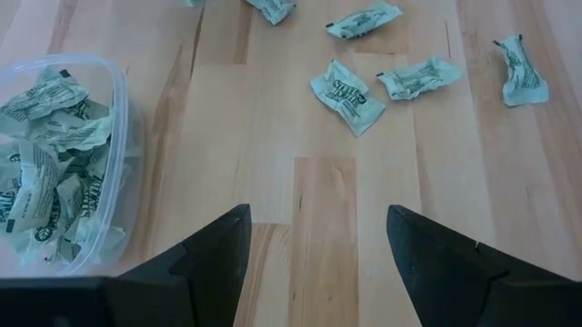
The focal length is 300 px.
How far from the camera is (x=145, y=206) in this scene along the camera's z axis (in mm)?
204

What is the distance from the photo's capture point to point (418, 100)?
0.729ft

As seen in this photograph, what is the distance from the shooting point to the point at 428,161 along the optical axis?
0.679ft

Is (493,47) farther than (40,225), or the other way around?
(493,47)

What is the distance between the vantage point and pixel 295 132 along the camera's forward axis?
21.8 centimetres

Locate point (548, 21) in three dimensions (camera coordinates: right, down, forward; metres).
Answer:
(0.211, -0.120, 0.241)

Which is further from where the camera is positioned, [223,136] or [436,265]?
[223,136]

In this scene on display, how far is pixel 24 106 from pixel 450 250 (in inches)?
9.20

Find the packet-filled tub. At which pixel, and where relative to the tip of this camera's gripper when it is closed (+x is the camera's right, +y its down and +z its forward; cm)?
(116, 163), offset (-11.2, -2.0, 6.0)

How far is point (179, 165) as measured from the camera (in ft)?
0.70

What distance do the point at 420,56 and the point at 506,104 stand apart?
2.85 inches

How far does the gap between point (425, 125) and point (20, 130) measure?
263 millimetres

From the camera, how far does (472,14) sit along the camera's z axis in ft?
0.81

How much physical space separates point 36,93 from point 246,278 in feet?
0.58

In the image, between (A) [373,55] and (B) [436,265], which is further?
(A) [373,55]

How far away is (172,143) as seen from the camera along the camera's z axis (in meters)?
0.22

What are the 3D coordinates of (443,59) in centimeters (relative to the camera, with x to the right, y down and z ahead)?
(11.9, -8.5, 23.3)

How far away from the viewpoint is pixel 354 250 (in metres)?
0.19
